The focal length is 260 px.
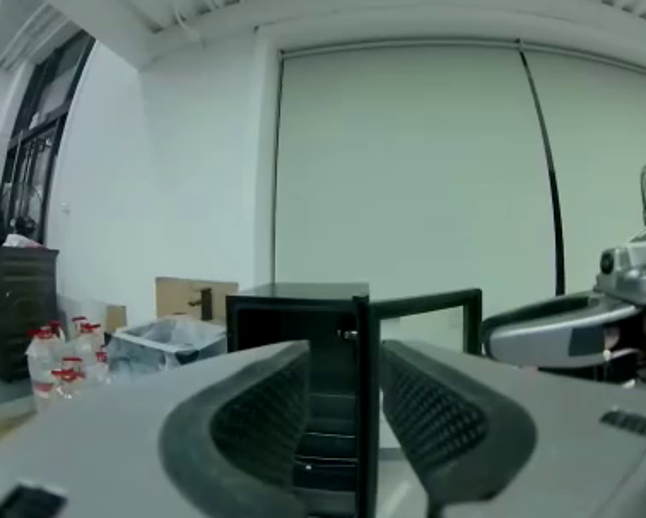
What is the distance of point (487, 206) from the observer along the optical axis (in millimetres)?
1275

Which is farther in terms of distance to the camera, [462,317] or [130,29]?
[130,29]

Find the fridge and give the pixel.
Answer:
[299, 322]

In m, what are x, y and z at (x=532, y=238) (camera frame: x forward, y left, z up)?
(1.225, -1.212, 0.080)

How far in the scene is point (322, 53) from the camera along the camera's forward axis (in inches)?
56.70

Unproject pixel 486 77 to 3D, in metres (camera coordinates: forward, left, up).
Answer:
(1.219, -1.063, 1.153)

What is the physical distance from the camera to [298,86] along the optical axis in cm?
148.3

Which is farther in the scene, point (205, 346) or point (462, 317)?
point (205, 346)

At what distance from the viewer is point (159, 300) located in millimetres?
1477

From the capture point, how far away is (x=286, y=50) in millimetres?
1468

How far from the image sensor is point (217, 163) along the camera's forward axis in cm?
139.9

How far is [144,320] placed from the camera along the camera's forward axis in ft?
5.045

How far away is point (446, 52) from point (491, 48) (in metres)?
0.346

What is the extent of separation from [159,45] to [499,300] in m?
2.992

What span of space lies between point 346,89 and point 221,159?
90.5 cm

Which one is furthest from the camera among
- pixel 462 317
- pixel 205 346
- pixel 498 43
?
pixel 498 43

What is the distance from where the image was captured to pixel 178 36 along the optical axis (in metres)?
1.378

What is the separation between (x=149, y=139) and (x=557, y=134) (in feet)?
9.152
